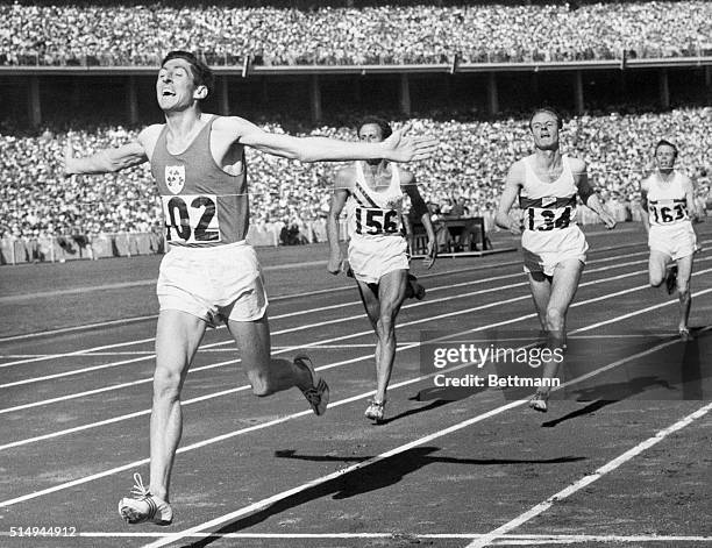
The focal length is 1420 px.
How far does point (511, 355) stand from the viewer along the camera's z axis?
44.9 feet

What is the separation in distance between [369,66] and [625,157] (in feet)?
35.8

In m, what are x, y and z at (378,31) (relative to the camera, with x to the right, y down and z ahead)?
(0.97, -10.32, 60.72)

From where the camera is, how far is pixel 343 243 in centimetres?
4047

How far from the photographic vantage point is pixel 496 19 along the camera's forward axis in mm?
62812

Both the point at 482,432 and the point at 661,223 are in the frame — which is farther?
the point at 661,223

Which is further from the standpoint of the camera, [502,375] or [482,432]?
[502,375]

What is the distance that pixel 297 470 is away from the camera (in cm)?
807

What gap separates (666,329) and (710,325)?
2.15 feet

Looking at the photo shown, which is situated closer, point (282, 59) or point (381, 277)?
point (381, 277)

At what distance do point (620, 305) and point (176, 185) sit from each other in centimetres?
1265

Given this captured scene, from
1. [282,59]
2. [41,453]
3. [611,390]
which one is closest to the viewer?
[41,453]

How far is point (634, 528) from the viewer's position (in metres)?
6.16

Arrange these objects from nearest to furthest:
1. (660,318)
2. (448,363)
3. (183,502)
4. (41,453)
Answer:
(183,502)
(41,453)
(448,363)
(660,318)

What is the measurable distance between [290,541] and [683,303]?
29.6ft

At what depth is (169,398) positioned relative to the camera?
6.32 metres

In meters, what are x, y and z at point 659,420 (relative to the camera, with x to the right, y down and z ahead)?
(1.98, 0.96, 9.29)

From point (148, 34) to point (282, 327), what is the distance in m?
39.2

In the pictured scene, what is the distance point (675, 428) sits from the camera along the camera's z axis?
891 centimetres

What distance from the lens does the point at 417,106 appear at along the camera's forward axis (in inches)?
2379

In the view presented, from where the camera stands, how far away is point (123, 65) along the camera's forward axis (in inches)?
2069

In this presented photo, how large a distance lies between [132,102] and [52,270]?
20.0 m

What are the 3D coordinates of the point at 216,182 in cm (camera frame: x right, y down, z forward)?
(-65, -43, 661)
